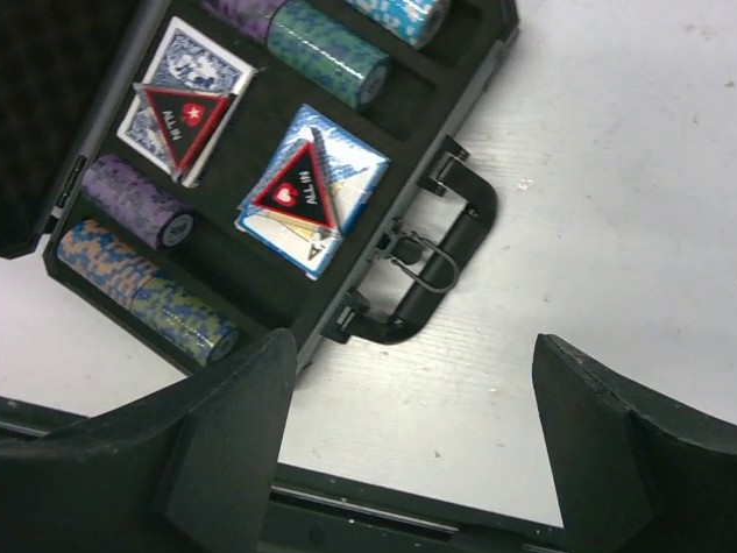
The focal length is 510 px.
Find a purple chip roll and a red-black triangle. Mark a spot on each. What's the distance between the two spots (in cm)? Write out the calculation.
Purple chip roll: pixel (126, 195), depth ~ 33.8 cm
Red-black triangle: pixel (293, 197), depth ~ 31.7 cm
Difference across the image ~ 11.9 cm
Depth difference = 33.8 - 31.7 = 2.1 cm
Total distance = sqrt(difference across the image**2 + depth difference**2) = sqrt(11.9**2 + 2.1**2) = 12.1 cm
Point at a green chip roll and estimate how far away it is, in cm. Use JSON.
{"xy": [311, 41], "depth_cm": 30.1}
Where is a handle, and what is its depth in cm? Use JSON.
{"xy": [390, 331], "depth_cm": 36.7}
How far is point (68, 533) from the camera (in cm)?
5.7
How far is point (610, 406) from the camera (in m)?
0.089
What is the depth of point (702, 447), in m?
0.065
